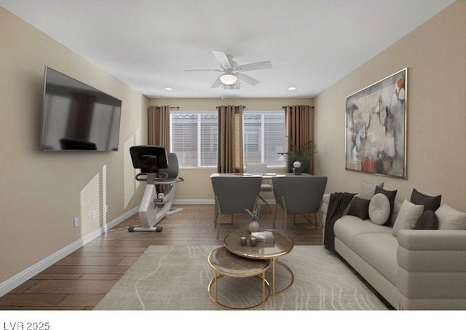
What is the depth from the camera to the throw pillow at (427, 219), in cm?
192.5
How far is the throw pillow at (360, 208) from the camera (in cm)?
281.2
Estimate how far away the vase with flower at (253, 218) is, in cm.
238.3
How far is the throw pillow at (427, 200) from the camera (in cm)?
211.3
